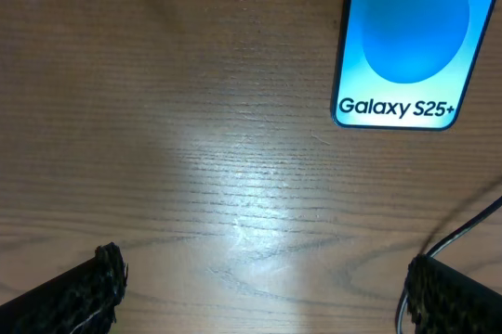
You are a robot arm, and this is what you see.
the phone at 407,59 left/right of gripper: right
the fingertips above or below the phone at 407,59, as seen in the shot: below
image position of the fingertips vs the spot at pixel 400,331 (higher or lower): higher
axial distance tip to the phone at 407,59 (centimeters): 10
